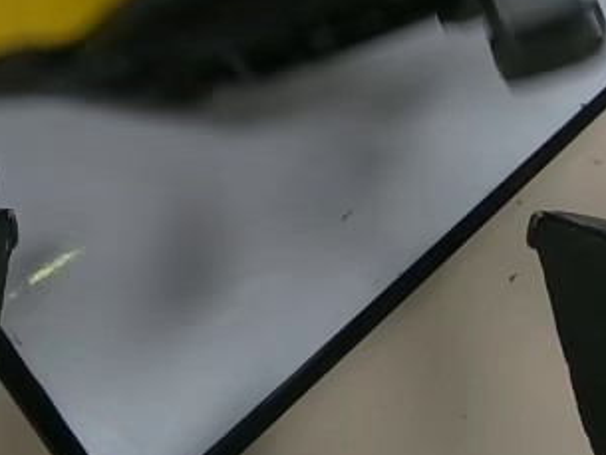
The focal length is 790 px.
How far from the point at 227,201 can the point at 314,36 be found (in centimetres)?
4.1

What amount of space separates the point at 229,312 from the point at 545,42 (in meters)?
0.074

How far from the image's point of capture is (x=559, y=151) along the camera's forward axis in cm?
20.7

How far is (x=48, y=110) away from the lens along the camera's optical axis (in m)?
0.146

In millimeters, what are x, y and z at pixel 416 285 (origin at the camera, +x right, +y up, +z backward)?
(24, -12, -173)

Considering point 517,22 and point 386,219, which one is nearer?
point 517,22

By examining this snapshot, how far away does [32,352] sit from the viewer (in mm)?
135

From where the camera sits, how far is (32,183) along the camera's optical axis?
0.465 ft

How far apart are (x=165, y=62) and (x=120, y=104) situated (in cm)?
2.6

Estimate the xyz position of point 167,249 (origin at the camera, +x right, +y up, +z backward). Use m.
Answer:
(-0.026, -0.004, -0.149)

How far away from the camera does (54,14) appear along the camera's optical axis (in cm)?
13.1

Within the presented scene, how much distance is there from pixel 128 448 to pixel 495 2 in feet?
0.314

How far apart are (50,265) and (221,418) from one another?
0.043 meters

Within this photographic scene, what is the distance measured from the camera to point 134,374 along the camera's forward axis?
0.465 ft

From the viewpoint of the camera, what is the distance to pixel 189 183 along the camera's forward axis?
0.153 meters

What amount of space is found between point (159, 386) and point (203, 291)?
20 millimetres

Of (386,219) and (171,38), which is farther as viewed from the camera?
(386,219)

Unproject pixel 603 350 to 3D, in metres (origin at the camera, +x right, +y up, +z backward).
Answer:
(0.033, -0.014, -0.092)

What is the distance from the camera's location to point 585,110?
207mm

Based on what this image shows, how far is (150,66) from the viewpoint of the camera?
0.420 feet
